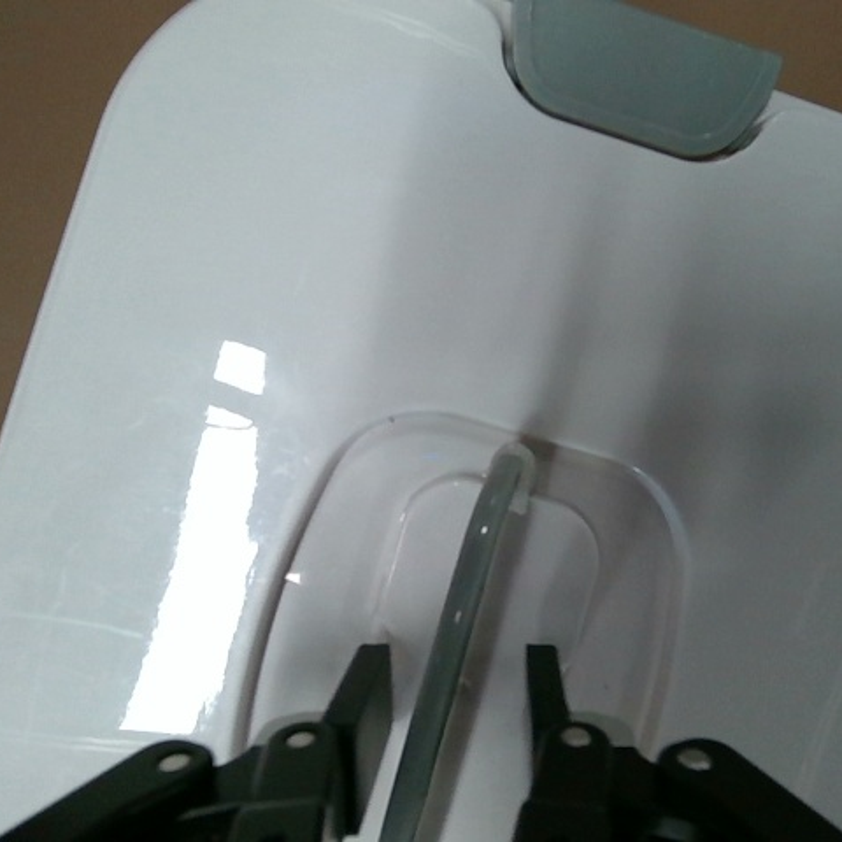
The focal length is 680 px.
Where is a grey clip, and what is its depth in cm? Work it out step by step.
Position in the image: (616, 69)
Endpoints: (513, 36), (759, 115)
Span in pixels = √((759 - 513)² + (115 - 36)²) = 258 px
Real span ≈ 6.8 cm
Depth = focal length × real span / span in pixels = 680 × 6.8 / 258 = 17.9 cm
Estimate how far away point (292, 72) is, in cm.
17.1
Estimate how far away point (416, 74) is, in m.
0.174
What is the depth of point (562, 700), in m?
0.134
